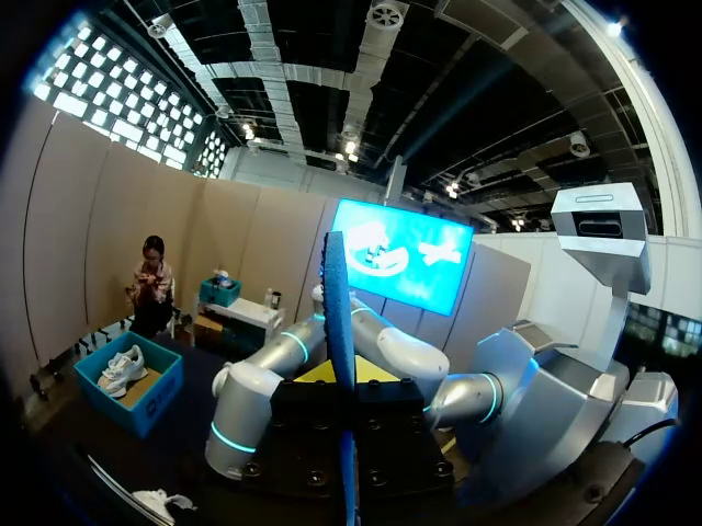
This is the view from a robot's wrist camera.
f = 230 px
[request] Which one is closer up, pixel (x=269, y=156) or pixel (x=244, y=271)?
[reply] pixel (x=244, y=271)
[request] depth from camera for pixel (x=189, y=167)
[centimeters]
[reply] 497
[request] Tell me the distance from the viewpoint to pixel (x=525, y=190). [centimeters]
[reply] 463
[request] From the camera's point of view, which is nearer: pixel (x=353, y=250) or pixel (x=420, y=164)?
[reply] pixel (x=353, y=250)
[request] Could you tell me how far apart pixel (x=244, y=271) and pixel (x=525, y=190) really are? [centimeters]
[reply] 667
